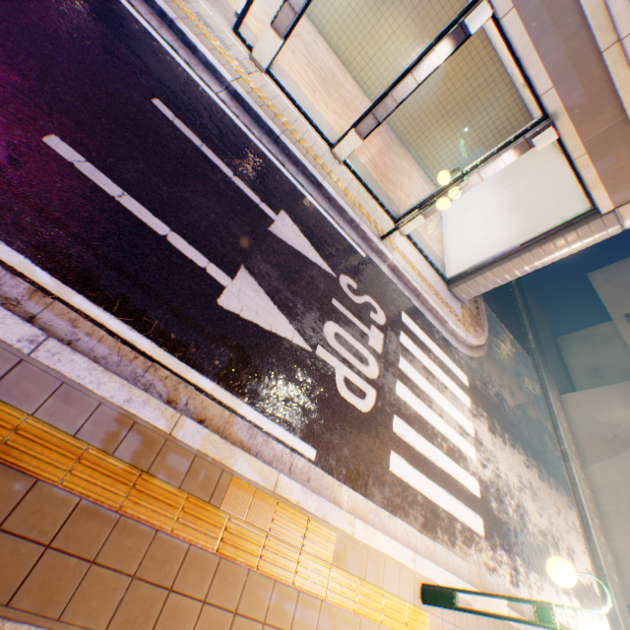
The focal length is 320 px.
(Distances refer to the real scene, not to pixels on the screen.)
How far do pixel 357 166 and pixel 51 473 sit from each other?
9895 millimetres

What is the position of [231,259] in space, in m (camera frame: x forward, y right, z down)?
(4.93, -1.30, -0.87)

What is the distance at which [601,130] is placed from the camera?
6.96m

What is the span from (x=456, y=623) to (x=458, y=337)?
6943 millimetres

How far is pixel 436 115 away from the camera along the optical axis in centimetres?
1366

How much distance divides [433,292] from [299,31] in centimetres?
1052

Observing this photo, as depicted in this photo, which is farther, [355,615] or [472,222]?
[472,222]

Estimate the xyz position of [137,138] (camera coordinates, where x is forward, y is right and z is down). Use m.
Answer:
(4.64, -2.62, -2.60)

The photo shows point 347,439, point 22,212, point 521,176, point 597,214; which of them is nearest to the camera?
point 22,212

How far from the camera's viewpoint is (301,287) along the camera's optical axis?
229 inches

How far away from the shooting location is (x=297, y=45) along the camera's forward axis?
10.5 metres

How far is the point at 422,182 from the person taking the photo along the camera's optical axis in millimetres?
14625

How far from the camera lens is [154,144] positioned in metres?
4.81

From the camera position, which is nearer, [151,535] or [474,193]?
[151,535]

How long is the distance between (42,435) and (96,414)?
0.38m

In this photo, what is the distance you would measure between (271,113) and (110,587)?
8.36m

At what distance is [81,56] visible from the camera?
4.55 meters

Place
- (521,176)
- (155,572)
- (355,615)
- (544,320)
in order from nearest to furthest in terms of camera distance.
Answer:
(155,572) → (355,615) → (521,176) → (544,320)

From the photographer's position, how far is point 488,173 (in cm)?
811

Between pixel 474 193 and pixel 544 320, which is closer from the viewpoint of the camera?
pixel 474 193

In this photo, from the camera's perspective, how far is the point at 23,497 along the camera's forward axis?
2.31 metres

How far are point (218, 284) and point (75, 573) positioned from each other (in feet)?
10.7

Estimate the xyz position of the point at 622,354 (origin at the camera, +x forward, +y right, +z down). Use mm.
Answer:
(18844, 18402, 2385)
